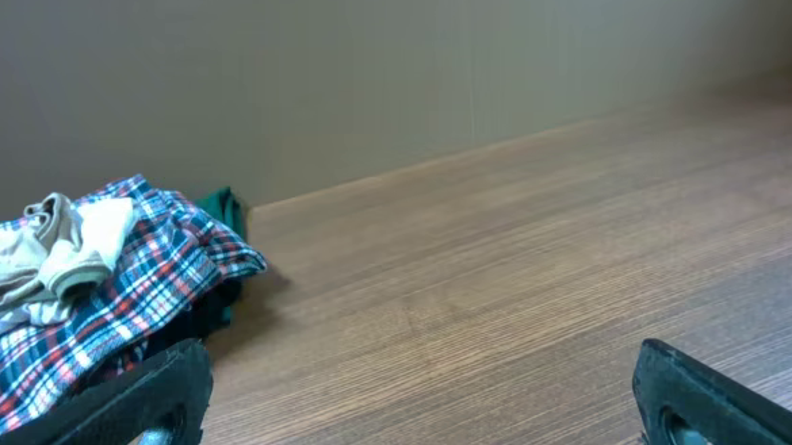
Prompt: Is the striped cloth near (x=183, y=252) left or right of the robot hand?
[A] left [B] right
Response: [A]

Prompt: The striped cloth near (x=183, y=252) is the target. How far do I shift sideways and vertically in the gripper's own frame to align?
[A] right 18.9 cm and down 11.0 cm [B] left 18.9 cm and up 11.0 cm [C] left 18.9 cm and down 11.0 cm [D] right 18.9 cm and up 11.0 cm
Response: [C]

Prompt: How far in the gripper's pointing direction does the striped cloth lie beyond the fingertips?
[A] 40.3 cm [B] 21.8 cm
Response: [B]

